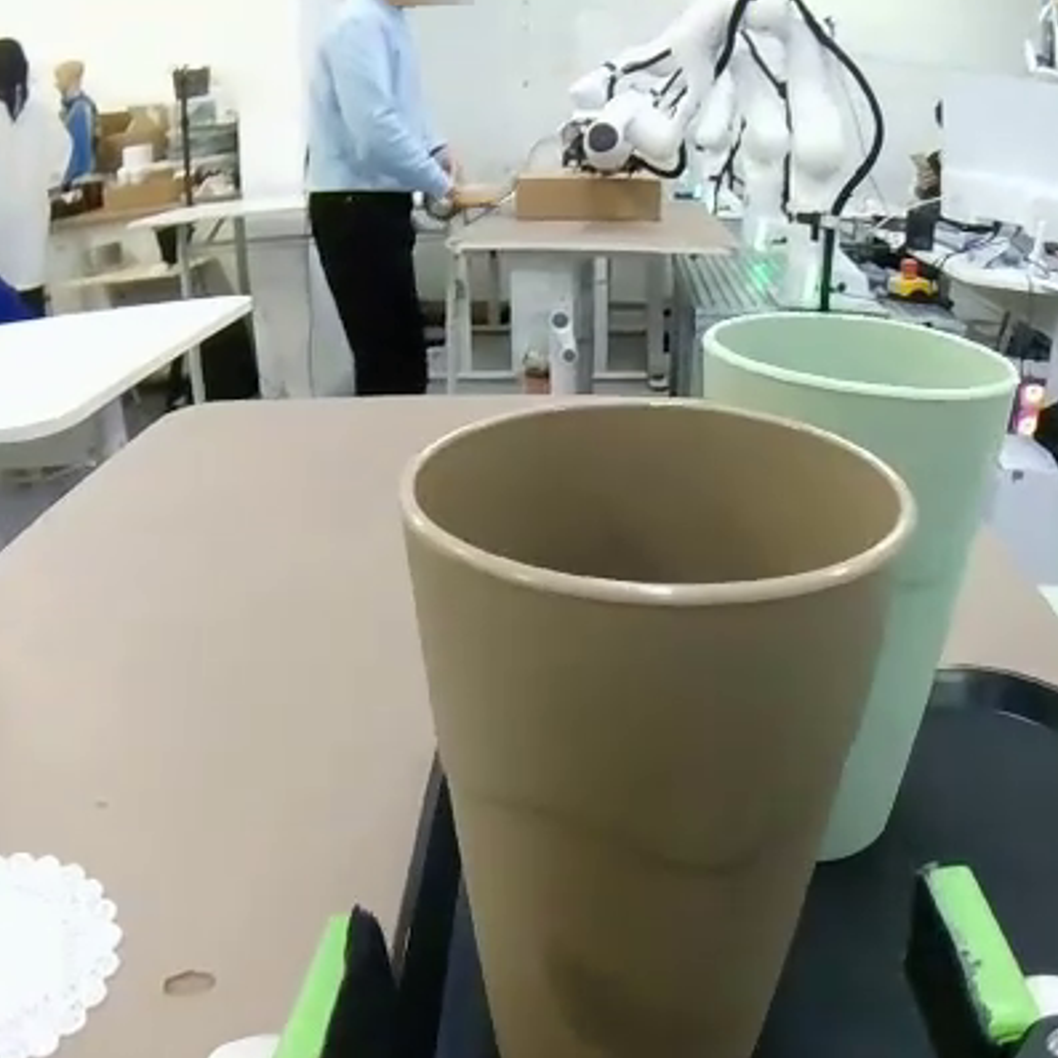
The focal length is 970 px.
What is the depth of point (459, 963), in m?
0.264
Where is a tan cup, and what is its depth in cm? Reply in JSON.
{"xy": [630, 531], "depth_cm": 20.2}
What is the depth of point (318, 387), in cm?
368.4
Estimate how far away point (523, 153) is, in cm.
442.9
